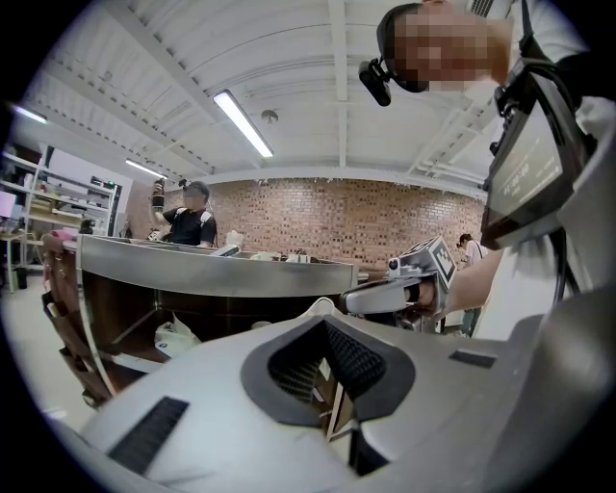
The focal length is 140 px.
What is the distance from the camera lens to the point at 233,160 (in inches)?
98.66

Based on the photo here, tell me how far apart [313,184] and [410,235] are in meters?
1.823

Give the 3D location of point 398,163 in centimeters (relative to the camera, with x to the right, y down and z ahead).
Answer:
(148.6, -141.0, 209.9)

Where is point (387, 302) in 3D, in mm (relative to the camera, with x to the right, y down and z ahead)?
(89, 69, 155)

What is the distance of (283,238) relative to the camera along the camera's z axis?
7.901 feet

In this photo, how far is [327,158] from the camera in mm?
2336

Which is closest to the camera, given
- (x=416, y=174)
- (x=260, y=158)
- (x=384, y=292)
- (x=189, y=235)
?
(x=384, y=292)

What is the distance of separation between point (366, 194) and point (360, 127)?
1027 mm

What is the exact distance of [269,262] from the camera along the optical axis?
28.8 centimetres

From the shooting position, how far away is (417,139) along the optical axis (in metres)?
1.466

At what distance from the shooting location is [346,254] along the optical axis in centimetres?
223.1

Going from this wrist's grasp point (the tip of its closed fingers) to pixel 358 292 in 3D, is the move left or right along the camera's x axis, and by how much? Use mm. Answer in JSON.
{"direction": "right", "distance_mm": 45}

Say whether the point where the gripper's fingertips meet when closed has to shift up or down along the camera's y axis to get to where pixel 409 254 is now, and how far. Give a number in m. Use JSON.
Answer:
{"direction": "up", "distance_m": 0.037}

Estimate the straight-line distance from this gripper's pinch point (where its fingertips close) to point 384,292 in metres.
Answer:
0.091

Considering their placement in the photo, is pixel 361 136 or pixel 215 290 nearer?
pixel 215 290

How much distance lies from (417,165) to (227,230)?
3.462 meters

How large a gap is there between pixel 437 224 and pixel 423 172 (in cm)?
92.7

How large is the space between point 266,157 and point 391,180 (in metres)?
2.288

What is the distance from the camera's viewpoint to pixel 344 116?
130.9cm

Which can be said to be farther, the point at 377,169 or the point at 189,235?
the point at 377,169

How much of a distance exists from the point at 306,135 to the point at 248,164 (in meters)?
1.442

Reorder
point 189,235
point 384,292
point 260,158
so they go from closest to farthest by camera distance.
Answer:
point 384,292
point 189,235
point 260,158

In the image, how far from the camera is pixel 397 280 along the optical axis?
17.9cm

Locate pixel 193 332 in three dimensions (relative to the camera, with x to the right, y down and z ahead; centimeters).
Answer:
(-43.0, 31.9, 39.2)

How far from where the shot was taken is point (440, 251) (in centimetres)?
17.4

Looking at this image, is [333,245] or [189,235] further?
[333,245]

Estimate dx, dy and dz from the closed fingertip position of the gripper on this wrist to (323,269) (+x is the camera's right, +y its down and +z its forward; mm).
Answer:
(19, 5, 236)
